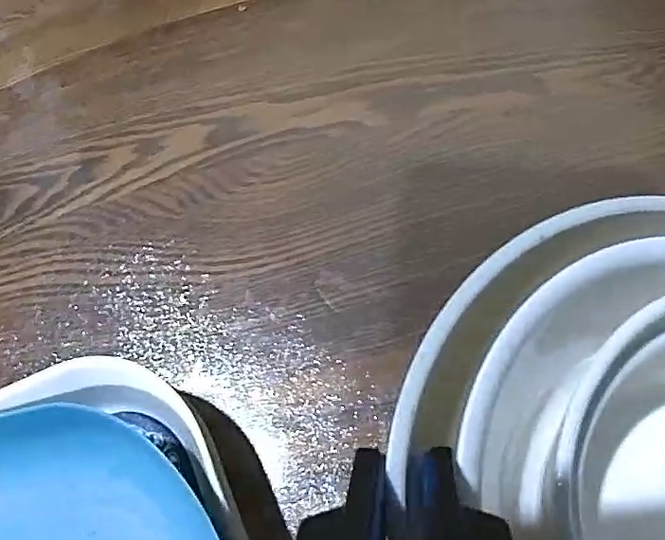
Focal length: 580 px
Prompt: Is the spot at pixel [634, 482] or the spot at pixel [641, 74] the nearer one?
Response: The spot at pixel [634, 482].

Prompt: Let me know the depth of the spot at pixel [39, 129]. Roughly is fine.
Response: ~25 centimetres.

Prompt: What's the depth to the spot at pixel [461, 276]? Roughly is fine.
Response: ~19 centimetres.

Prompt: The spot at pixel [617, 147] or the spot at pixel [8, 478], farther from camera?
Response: The spot at pixel [617, 147].

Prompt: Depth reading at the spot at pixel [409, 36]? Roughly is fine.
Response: ~24 centimetres.

